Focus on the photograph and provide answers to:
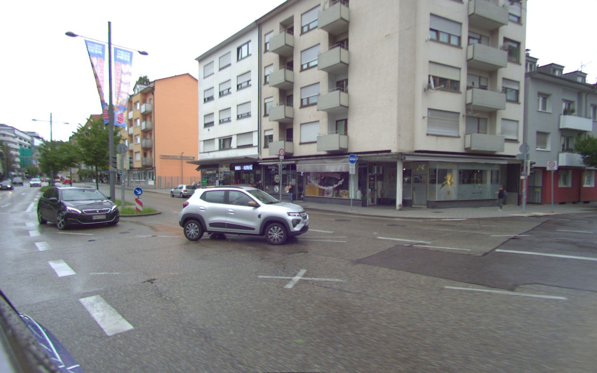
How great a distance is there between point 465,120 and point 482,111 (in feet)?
8.89

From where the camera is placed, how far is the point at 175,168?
175 ft

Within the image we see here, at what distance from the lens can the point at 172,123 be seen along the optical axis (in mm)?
52844

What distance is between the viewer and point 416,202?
21360 millimetres

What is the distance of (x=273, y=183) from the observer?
1188 inches

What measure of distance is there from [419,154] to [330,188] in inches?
272

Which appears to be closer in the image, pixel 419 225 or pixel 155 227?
pixel 155 227

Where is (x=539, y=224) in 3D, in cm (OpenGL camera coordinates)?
(1065, -165, -1347)

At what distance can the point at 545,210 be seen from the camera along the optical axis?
21113 mm

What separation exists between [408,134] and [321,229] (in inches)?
446

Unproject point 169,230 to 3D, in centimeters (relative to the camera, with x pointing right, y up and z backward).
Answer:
(-433, -153, -1076)

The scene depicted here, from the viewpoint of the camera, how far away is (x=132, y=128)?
184 feet

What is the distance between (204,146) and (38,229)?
2727 cm

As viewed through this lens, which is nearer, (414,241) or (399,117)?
(414,241)

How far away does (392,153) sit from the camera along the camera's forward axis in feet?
61.5

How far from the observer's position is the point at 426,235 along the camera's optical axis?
981 cm

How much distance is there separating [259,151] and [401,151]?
14329 millimetres

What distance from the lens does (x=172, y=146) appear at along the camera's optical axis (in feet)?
173

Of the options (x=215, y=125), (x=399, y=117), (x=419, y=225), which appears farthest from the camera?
(x=215, y=125)

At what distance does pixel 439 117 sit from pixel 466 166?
432 cm

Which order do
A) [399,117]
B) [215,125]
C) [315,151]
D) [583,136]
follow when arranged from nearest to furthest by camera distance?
[399,117]
[315,151]
[583,136]
[215,125]

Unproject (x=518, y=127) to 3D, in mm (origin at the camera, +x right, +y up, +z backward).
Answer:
(16907, 4240, -23310)

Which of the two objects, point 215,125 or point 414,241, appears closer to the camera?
point 414,241
